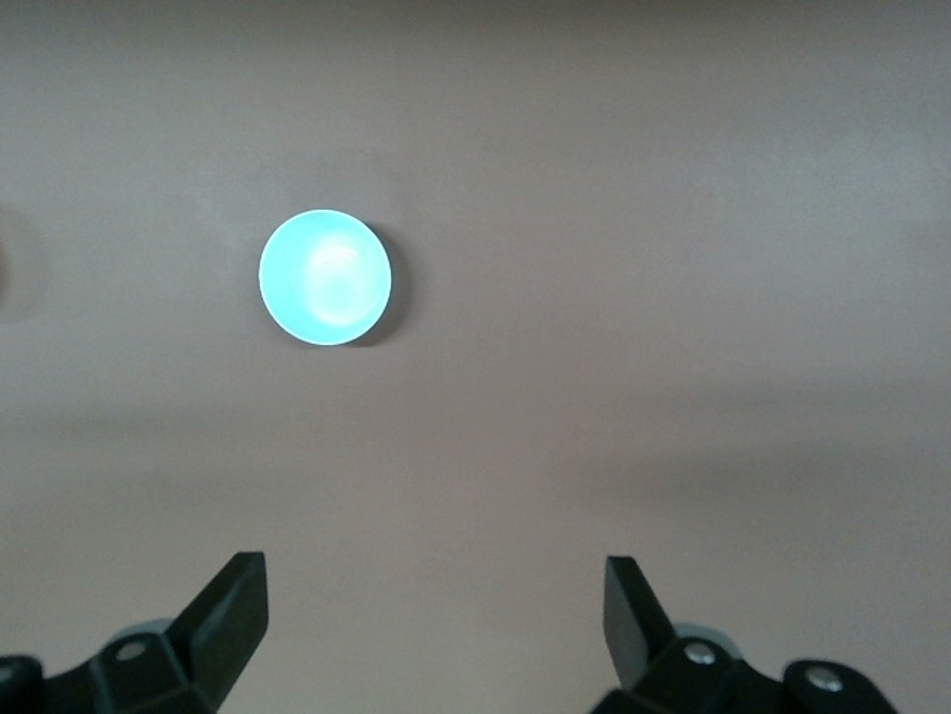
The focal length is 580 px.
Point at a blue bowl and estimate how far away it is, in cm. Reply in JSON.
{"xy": [324, 280], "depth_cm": 54.8}
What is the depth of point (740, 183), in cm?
52.7
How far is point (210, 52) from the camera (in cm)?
53.2
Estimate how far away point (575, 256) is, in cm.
54.2
